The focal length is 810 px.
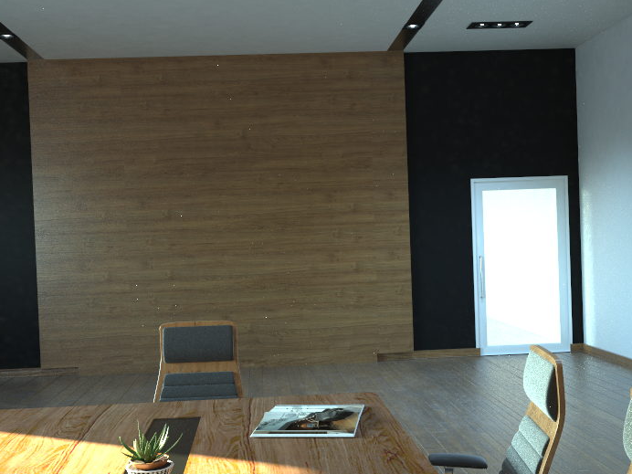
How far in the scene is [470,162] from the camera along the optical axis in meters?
9.90

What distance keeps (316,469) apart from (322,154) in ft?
24.0

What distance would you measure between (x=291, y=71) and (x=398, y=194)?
194 centimetres

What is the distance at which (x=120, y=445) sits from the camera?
116 inches

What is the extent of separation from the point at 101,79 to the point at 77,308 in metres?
2.71

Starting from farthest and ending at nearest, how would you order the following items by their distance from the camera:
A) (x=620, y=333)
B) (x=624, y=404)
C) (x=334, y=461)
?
(x=620, y=333), (x=624, y=404), (x=334, y=461)

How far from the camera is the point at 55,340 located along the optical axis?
9424 millimetres

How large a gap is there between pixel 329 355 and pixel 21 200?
4086mm

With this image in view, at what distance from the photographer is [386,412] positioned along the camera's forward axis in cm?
336

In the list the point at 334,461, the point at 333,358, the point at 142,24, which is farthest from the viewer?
the point at 333,358

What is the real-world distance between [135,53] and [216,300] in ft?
9.90

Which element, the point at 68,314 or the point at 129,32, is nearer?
the point at 129,32

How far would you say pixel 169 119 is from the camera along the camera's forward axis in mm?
9535

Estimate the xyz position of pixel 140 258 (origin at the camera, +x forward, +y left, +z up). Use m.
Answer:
(9.50, 2.07, -0.25)

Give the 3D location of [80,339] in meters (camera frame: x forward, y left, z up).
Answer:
(9.45, 2.77, -1.21)

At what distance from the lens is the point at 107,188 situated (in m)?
9.48

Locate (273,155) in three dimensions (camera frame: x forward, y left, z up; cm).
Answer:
(962, 51, 96)

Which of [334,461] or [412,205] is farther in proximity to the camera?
[412,205]

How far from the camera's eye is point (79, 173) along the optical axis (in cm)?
945

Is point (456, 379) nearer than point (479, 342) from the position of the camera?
Yes

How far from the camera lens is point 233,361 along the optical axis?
13.7ft

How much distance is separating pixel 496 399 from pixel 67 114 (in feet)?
19.0

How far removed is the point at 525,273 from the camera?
393 inches
